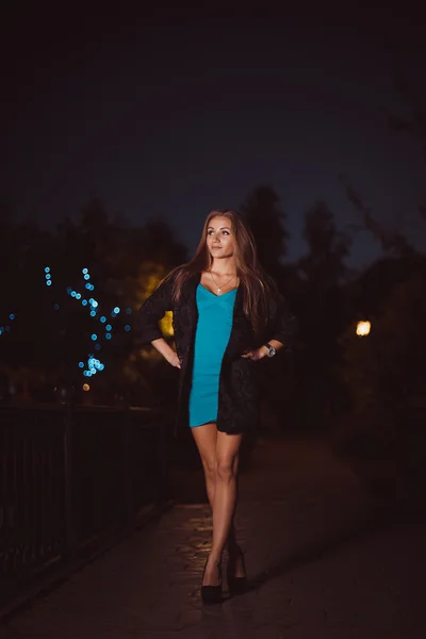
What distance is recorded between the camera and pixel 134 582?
7.21 meters

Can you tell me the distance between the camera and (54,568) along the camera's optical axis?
7.60m

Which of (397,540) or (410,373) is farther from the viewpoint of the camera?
(410,373)

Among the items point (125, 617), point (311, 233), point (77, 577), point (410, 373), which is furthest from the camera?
point (311, 233)

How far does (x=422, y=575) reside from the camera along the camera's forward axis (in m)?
7.34

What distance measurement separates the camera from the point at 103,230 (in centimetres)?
4394

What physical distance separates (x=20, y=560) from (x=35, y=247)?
42544mm

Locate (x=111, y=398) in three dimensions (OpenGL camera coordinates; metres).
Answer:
(-2.52, -1.96, -27.75)

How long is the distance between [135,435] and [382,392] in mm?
17559

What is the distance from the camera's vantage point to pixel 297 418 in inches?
1967

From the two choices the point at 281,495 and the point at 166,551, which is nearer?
the point at 166,551

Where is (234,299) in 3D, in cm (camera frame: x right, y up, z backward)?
(13, 11, -645)

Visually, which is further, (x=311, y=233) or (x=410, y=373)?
(x=311, y=233)

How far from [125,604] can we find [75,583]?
85cm

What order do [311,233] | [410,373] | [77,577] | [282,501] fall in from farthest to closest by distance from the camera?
[311,233]
[410,373]
[282,501]
[77,577]

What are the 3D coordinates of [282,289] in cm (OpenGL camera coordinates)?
(284, 124, -4562)

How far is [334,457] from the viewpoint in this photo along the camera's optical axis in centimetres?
2386

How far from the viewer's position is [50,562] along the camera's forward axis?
750cm

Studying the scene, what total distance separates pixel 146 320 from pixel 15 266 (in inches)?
1672

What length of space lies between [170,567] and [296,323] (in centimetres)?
212

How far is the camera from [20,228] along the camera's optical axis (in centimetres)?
4972

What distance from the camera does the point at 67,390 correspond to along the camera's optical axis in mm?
7762

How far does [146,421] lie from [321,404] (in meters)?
39.2
